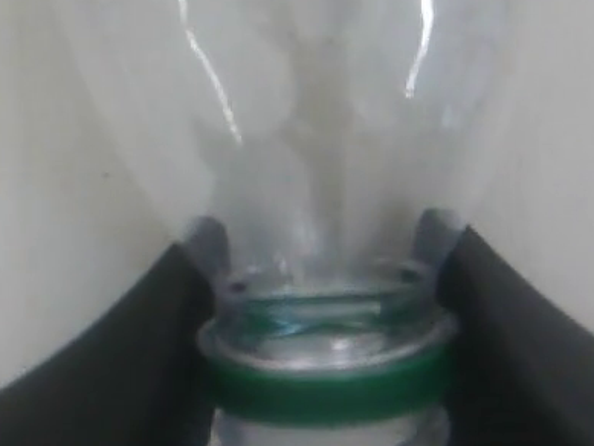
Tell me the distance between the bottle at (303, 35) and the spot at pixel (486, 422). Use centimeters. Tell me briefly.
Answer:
Estimated: 8cm.
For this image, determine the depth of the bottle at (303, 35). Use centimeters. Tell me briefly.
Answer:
14cm or so.
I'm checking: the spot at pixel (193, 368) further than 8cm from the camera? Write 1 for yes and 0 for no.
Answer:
1
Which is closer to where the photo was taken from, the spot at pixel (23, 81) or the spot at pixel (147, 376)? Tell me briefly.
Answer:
It's the spot at pixel (147, 376).
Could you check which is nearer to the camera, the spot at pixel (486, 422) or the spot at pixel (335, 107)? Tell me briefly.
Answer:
The spot at pixel (486, 422) sits closer.
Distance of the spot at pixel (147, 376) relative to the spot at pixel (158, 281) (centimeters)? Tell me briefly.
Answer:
Roughly 3cm.
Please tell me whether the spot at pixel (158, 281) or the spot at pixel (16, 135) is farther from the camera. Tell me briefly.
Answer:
My answer is the spot at pixel (16, 135).
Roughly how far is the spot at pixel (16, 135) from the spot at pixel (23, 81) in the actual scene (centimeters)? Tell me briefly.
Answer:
Best guess: 1cm.
